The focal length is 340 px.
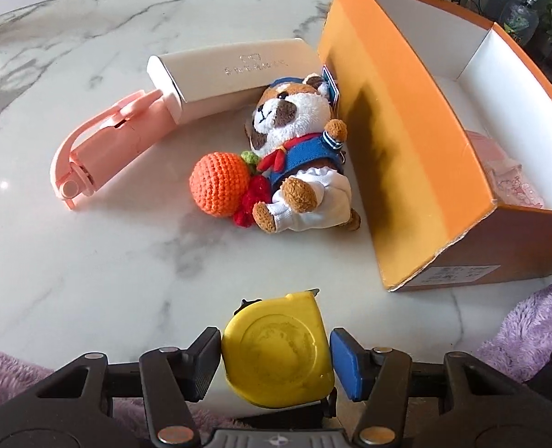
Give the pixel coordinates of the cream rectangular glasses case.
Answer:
(230,75)

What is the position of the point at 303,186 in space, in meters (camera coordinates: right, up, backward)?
(0.015, 0.020, -0.181)

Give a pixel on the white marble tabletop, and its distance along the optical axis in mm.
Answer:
[46,245], 200 mm

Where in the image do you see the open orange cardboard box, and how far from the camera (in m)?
[405,143], 0.199 m

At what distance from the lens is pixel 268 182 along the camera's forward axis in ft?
0.713

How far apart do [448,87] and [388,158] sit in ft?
0.860

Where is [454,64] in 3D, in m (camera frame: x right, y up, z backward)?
(0.230, 0.214, -0.368)

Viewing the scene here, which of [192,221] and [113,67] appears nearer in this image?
[192,221]

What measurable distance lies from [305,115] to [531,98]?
27.3 cm

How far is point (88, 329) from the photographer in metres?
0.180

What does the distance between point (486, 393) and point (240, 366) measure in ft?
0.311

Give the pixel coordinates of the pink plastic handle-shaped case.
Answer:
(102, 149)

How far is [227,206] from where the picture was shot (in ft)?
0.692

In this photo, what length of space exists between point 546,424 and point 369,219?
20.9 cm

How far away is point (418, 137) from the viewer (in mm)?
184

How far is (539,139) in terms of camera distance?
0.274 m

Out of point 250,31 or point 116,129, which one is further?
point 250,31

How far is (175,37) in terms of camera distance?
1.117 feet

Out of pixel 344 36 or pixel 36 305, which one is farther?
pixel 344 36

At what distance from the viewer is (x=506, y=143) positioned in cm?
32.4

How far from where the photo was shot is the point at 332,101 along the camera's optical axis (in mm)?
227

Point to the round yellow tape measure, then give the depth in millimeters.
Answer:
(278, 354), 134 millimeters

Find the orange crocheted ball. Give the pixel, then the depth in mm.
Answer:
[218, 183], 205 mm
